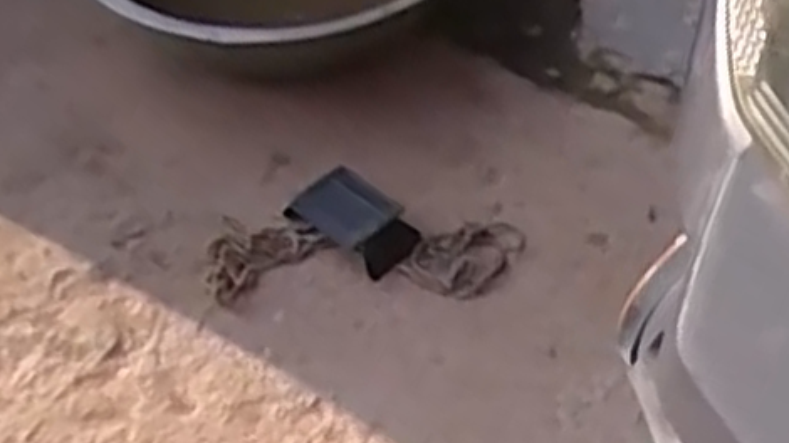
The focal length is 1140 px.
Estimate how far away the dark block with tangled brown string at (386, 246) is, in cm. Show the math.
Edge pixels: (206, 250), (526, 242)
Real span ~ 25.7 cm
Apparent span = sqrt((526 - 206)**2 + (250 - 242)**2) = 320 px
Distance = focal length * real span / apparent span = 1140 * 25.7 / 320 = 91.6 cm
